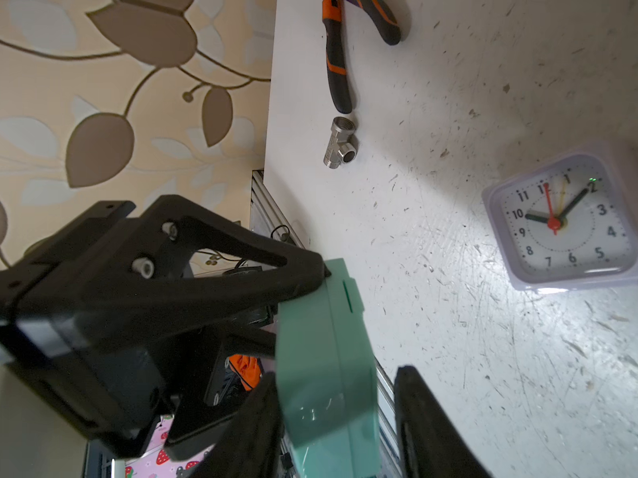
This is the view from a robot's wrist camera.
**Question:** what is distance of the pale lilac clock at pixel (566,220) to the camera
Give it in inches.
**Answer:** It's about 5 inches away.

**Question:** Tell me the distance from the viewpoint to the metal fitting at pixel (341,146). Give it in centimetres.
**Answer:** Roughly 28 centimetres from the viewpoint.

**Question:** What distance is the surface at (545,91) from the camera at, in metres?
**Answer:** About 0.14 metres.

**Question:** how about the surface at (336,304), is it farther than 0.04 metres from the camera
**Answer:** yes

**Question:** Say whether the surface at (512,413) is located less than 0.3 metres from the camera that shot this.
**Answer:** yes

